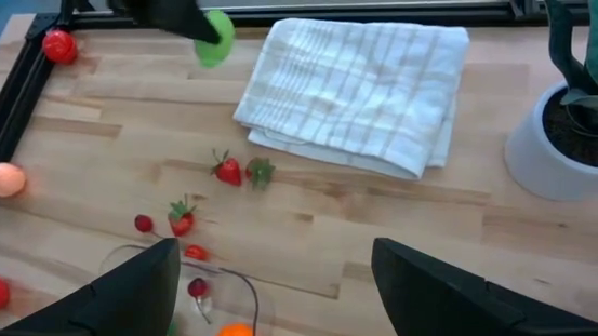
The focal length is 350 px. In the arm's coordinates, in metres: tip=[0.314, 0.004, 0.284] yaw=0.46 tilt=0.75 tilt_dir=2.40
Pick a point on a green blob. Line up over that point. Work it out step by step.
Green blob: pixel (223, 46)
Going straight down, the gripper lands at: (350, 294)
Error right in the image ~ -0.113 m
Error up in the image ~ 0.277 m
Image right, in the arm's axes = (cos(yaw), sin(yaw)) = (cos(0.46), sin(0.46)) = (0.896, 0.444)
Image up, in the arm's axes = (-sin(yaw), cos(yaw)) = (-0.444, 0.896)
Move = error right * image right + error up * image up = -0.113 * (0.896, 0.444) + 0.277 * (-0.444, 0.896) = (-0.224, 0.198) m
Target = tip + move = (0.314, 0.004) + (-0.224, 0.198) = (0.090, 0.202) m
Length of the move = sqrt((-0.224)**2 + 0.198**2) = 0.299 m
Lined up before moving (within 0.02 m)? 0.299 >= 0.02, so no
